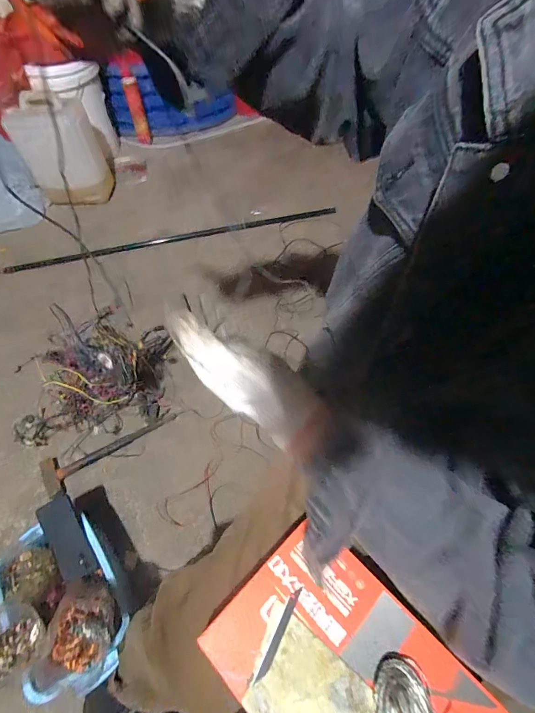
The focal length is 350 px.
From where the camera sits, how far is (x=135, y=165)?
1.496 meters

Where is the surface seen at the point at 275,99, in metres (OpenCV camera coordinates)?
(0.005, -0.247, 0.354)

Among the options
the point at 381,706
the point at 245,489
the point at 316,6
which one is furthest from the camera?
the point at 245,489

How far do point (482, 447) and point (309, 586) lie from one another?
19.8 cm

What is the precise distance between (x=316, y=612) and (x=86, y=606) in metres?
0.435

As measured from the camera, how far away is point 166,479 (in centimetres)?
87.4

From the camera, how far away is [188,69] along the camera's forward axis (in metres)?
0.295

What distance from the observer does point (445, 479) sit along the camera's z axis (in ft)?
0.850

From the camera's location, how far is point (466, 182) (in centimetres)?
21.6

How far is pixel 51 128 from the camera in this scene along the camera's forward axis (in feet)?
4.081

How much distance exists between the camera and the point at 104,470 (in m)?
0.865

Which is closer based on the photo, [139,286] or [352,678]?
[352,678]

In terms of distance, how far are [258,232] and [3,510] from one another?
1.179 meters

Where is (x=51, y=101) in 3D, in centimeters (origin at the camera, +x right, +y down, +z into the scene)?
(-75.1, -86.9, 120.2)

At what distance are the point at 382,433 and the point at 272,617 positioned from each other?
19.3cm

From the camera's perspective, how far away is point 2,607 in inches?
22.58

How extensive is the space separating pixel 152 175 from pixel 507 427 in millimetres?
1670

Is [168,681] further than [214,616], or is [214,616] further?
[168,681]

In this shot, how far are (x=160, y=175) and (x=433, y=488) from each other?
1.672m

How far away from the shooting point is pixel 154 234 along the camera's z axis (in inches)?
59.37

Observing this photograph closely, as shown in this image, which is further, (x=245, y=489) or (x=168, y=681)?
(x=245, y=489)

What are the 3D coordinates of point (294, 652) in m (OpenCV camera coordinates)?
(0.021, 0.253, 0.284)

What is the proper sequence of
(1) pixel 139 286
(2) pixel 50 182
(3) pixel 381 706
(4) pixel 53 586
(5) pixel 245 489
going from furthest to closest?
(2) pixel 50 182 > (1) pixel 139 286 > (5) pixel 245 489 > (4) pixel 53 586 > (3) pixel 381 706
